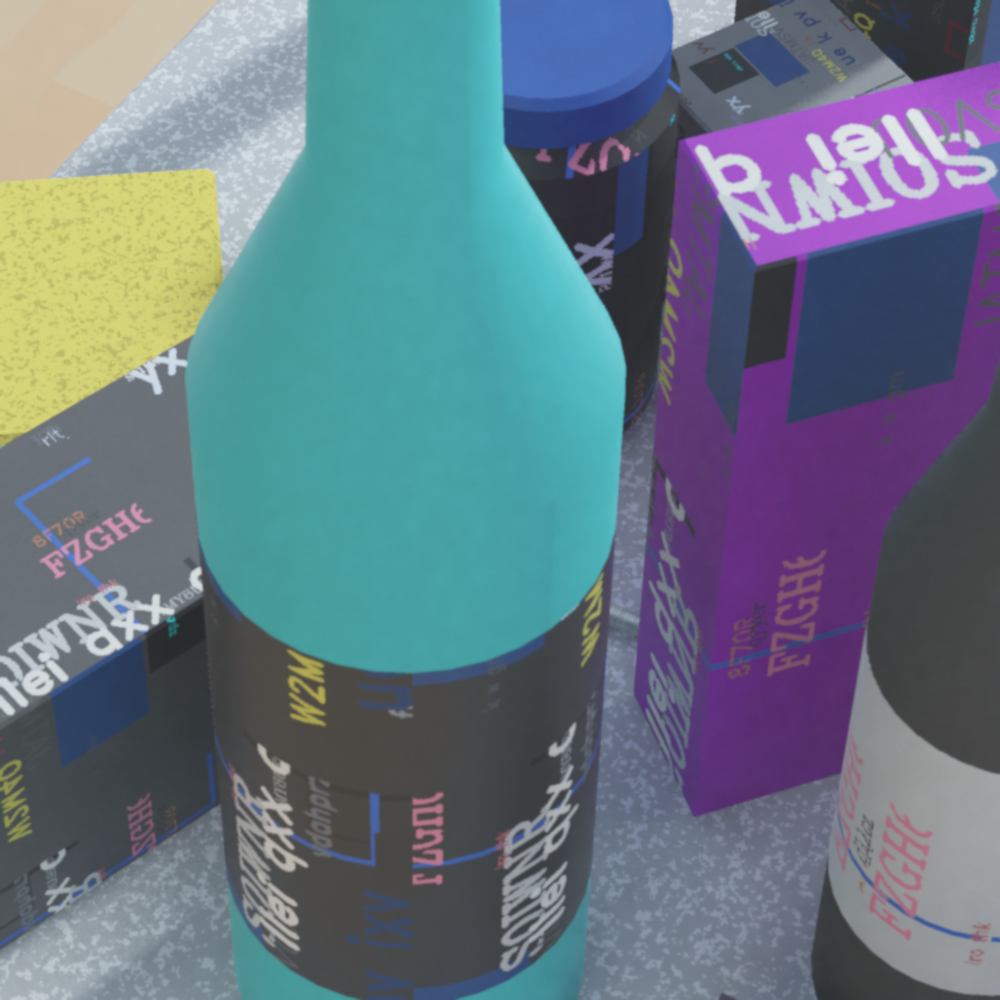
Depth check: is the spot at pixel [964, 910] in front of the spot at pixel [153, 34] from the camera's point of view?
Yes.
Does the spot at pixel [725, 543] sit beyond the 160 cm mark from the camera?
No.
Let me check the distance from the spot at pixel [218, 880] to the spot at pixel [964, 910].
About 17.3 cm.
